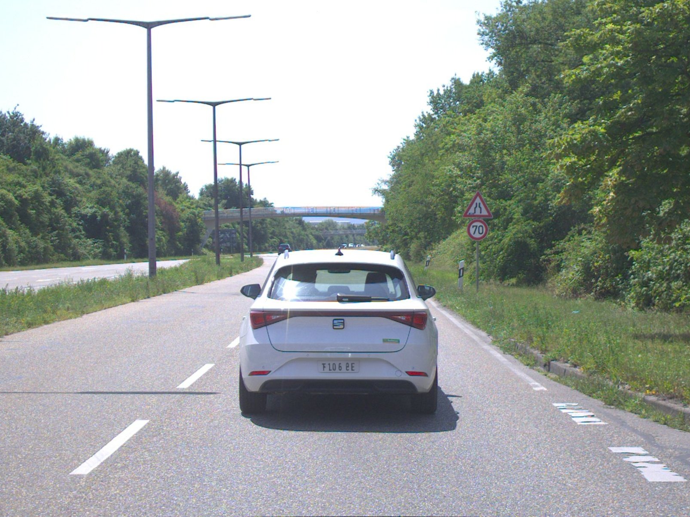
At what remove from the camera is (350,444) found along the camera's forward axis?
37.0 feet

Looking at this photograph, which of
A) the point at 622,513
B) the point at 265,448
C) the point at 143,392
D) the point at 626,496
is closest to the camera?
the point at 622,513

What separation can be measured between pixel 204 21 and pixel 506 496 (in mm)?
41723

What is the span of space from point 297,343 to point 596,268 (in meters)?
28.1

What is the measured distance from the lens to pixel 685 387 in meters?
13.1

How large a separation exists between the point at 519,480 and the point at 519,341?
1280 centimetres

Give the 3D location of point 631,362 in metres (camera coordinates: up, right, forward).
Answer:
(-1.08, 2.98, 15.37)

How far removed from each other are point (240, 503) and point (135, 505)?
0.62 meters

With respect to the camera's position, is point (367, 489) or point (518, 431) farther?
point (518, 431)

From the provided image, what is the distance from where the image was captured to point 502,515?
27.4ft

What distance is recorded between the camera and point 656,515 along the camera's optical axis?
832cm

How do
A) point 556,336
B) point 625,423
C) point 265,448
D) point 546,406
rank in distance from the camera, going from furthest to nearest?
point 556,336 > point 546,406 > point 625,423 > point 265,448

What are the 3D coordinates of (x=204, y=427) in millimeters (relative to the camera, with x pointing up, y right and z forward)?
(-1387, -1164, 12212)

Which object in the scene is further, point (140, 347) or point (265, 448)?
point (140, 347)

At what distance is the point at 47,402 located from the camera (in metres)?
14.1

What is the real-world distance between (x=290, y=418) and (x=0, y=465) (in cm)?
258

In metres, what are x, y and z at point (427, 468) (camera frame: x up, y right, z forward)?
(-1.43, 0.56, 10.09)

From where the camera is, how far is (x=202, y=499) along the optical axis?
8.87 metres

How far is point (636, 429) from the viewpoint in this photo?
12227 millimetres

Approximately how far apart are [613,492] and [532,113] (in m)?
44.0

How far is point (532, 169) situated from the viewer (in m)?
51.8

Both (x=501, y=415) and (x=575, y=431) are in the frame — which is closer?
(x=575, y=431)

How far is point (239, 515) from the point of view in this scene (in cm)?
840
